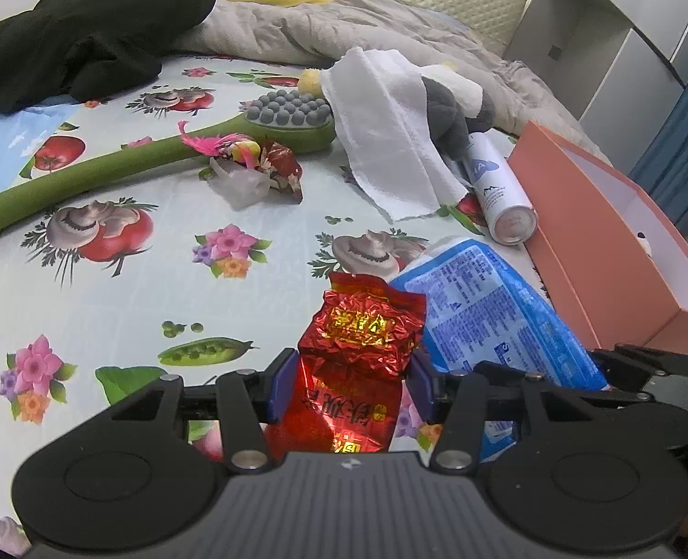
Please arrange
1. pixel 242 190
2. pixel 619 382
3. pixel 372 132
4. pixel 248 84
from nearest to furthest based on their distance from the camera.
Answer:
pixel 619 382, pixel 242 190, pixel 372 132, pixel 248 84

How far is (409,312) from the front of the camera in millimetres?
151

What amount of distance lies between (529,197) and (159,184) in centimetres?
42.9

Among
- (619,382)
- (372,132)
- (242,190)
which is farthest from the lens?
(372,132)

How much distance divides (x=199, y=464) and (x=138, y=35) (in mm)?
588

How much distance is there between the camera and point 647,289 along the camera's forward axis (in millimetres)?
209

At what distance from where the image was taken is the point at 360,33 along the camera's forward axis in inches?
22.59

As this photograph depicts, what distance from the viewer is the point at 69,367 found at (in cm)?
15.8

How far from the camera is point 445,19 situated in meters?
0.94

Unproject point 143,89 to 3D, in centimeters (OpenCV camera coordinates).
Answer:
(-30.3, -28.4, 39.9)

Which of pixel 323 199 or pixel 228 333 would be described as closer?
pixel 228 333

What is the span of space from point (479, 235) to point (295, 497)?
1.246 ft

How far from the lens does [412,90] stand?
321 mm

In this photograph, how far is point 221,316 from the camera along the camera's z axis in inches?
8.61

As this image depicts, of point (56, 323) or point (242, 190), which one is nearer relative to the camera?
point (56, 323)

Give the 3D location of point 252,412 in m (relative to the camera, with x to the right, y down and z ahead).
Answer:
(-0.022, 0.032, 0.077)

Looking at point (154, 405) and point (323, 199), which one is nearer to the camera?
point (154, 405)

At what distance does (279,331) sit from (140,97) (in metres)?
0.42

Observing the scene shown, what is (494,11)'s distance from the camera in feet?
4.63

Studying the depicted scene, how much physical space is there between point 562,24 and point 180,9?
89.22 inches

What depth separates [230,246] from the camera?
10.30 inches

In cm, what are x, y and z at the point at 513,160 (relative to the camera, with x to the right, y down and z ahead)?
(24.5, -17.3, 44.1)

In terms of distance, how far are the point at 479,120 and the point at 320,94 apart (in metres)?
0.25
